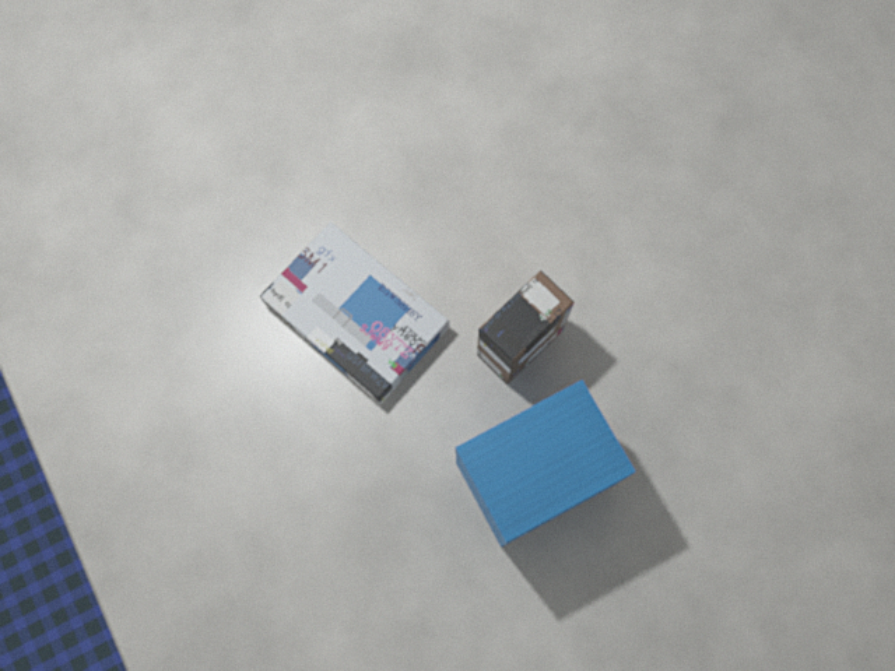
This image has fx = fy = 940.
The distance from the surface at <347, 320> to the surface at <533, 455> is 14.2 centimeters.
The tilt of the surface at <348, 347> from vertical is 90°.
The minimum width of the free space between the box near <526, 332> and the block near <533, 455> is 2.6 centimeters.
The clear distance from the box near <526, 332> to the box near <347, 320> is 2.3 centimeters.
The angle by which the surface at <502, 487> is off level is 0°.
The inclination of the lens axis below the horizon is 75°.
